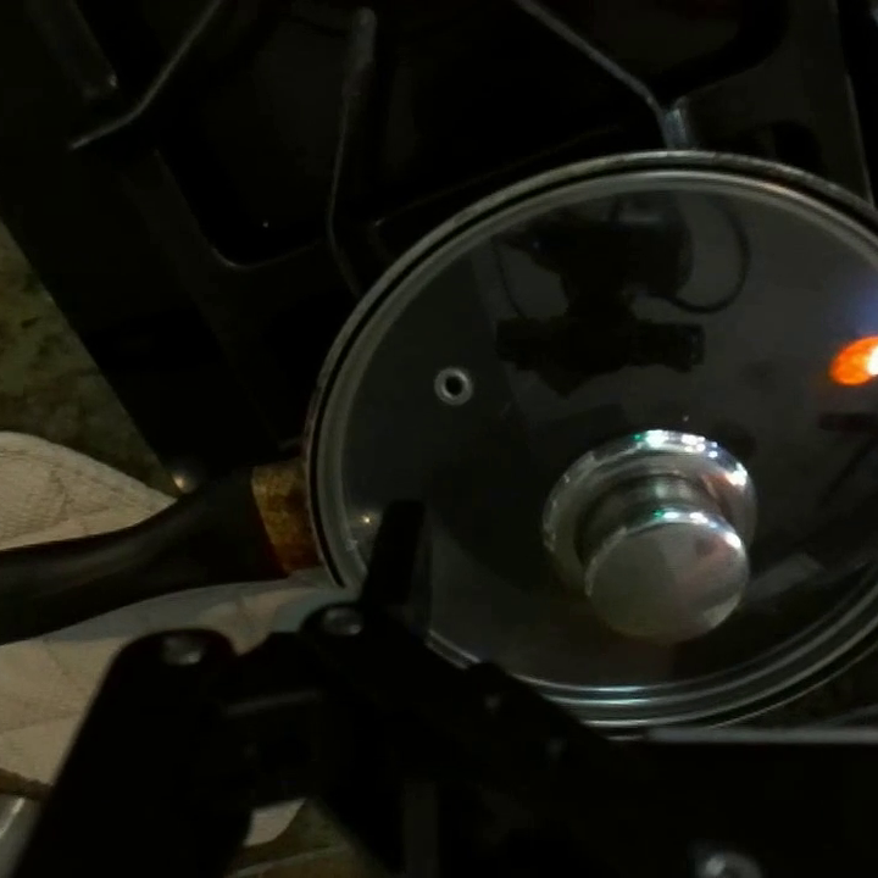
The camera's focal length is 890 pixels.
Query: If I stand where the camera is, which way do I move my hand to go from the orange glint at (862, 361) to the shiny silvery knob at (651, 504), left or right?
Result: left
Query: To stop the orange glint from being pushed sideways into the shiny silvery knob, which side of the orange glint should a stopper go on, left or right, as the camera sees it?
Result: left
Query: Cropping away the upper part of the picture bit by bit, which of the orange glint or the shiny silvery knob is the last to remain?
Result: the shiny silvery knob
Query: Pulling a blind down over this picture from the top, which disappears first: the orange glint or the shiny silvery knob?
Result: the orange glint
